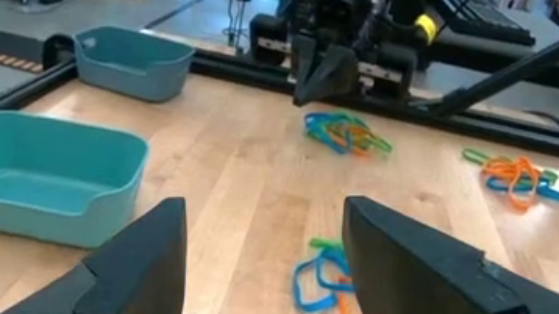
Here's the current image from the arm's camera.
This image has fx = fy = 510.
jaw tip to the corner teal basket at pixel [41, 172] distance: 39.2 cm
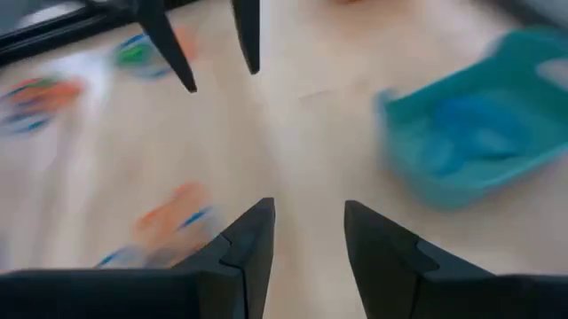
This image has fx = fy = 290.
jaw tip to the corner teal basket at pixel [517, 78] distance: 26.1 cm
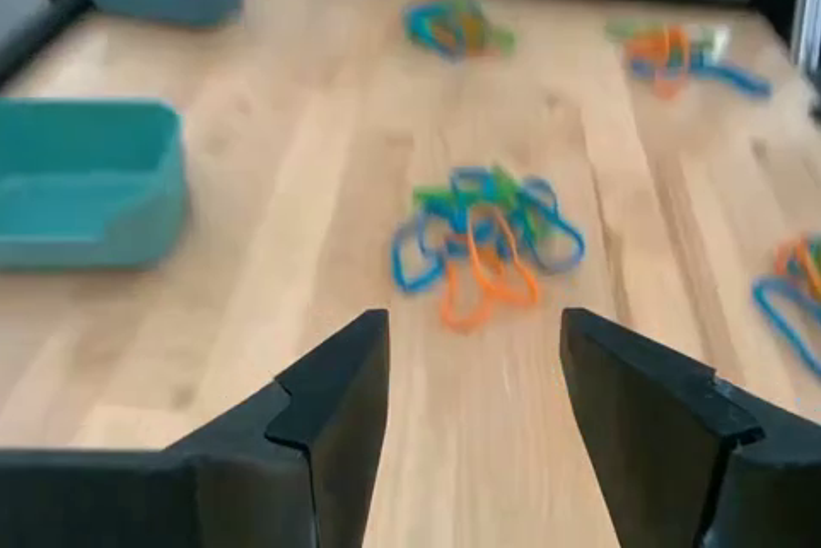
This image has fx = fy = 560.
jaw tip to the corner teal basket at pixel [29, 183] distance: 39.8 cm
